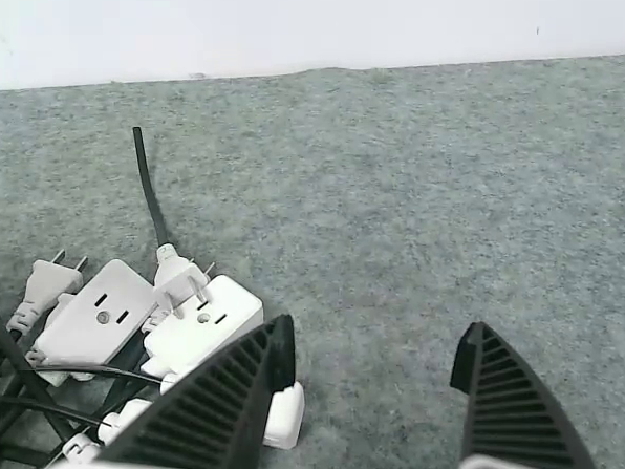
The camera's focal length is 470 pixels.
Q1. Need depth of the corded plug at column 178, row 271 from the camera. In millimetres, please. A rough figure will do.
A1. Around 222 mm.

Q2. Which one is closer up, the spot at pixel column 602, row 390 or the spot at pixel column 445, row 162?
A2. It looks like the spot at pixel column 602, row 390 is nearer.

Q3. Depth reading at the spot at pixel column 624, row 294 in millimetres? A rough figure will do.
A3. It's 245 mm away.

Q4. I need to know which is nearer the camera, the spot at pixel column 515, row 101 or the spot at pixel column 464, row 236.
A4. The spot at pixel column 464, row 236, I think.

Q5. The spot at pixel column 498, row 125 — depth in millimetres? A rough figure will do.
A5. It's roughly 358 mm from the lens.

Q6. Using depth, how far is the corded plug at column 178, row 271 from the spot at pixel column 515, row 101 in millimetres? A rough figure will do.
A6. Close to 304 mm.

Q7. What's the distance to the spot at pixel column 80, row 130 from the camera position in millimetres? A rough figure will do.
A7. That's 360 mm.

